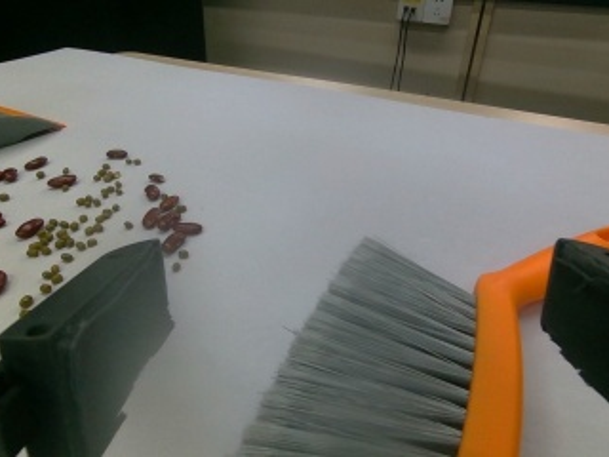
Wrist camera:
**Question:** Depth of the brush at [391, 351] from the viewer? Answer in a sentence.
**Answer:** The distance between the lens and the brush at [391, 351] is 0.161m.

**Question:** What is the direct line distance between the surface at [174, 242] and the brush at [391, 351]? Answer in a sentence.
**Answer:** The surface at [174, 242] and the brush at [391, 351] sit about 0.126m from each other.

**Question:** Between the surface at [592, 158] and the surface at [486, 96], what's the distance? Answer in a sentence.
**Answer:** The segment joining the surface at [592, 158] and the surface at [486, 96] has a length of 1.196m.

